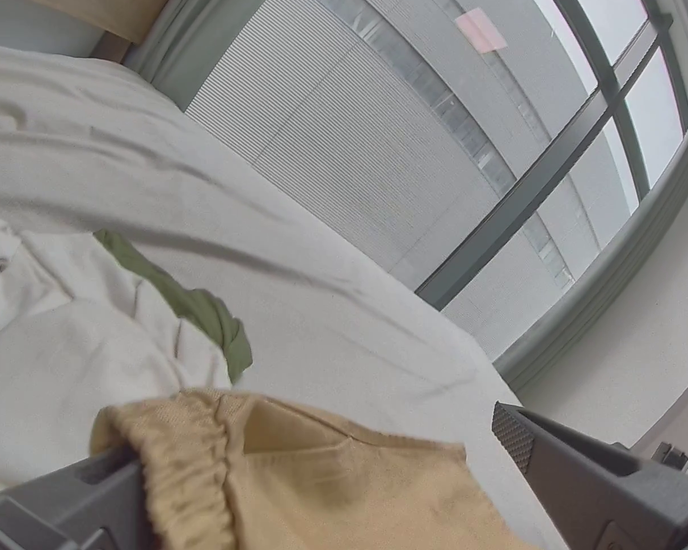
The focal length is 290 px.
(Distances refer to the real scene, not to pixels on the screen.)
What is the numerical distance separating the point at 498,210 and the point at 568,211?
45.0cm

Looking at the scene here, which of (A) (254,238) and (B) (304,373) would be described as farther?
(A) (254,238)

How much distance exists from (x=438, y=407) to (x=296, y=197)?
0.896m

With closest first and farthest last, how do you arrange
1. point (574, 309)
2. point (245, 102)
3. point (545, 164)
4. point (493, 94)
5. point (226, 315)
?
point (226, 315)
point (245, 102)
point (493, 94)
point (545, 164)
point (574, 309)

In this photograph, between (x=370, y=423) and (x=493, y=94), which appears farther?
(x=493, y=94)

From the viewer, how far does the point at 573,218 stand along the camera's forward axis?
4.423 ft

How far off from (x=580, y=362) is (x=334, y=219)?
1.808 m

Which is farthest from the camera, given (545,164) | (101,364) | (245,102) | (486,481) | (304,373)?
(545,164)

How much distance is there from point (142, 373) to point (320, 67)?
112.3 cm

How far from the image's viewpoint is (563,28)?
37.30 inches

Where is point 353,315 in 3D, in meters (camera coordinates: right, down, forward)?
(0.016, 0.073, 0.531)

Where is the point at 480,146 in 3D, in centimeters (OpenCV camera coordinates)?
(61.4, -57.8, 117.8)

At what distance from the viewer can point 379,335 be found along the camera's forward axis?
0.553 metres

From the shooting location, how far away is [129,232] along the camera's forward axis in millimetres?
257

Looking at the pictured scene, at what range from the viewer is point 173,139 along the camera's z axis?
53.8cm

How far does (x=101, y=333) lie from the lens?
0.404 ft

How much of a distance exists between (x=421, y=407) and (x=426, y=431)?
0.165 feet

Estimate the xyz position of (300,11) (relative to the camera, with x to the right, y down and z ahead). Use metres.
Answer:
(-0.158, -0.933, 0.808)

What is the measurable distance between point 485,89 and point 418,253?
2.638 feet

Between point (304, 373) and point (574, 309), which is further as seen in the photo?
point (574, 309)

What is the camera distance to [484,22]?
90.9 centimetres

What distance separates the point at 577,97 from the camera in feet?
3.718

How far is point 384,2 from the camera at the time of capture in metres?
0.835
